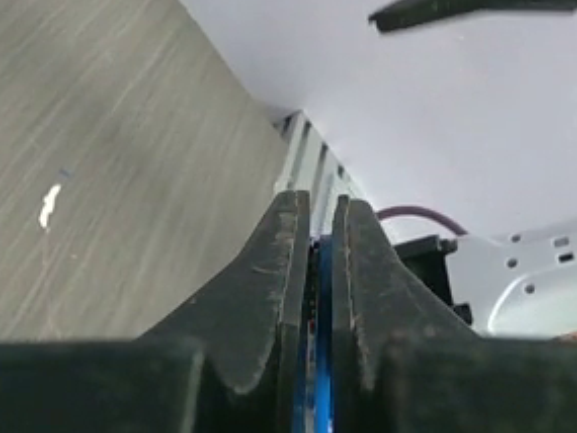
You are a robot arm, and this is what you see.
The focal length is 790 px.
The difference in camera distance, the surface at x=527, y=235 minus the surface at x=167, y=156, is -0.091 m.
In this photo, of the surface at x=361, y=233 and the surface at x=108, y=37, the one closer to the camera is the surface at x=361, y=233.
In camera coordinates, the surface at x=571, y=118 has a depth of 0.736 m.
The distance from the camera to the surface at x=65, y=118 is 0.473 m.
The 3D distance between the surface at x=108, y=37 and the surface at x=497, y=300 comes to 0.310 m.
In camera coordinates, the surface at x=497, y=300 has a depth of 0.438 m.
